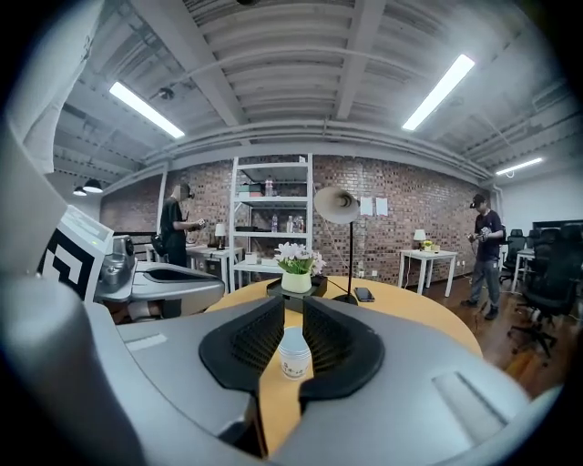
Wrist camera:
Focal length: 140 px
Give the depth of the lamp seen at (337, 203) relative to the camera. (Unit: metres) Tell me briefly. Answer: Seen from the camera, the lamp seen at (337, 203) lies at a depth of 0.45 metres.
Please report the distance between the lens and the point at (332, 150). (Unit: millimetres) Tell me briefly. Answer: Looking through the camera, the point at (332, 150) is about 2087 millimetres away.
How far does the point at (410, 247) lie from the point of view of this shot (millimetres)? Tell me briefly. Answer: The camera sees the point at (410, 247) at a depth of 1957 millimetres.
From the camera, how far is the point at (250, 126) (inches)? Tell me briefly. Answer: The point at (250, 126) is at a depth of 65 inches.
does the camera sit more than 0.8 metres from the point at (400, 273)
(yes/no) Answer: Yes.
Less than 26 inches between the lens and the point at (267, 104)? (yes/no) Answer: No.
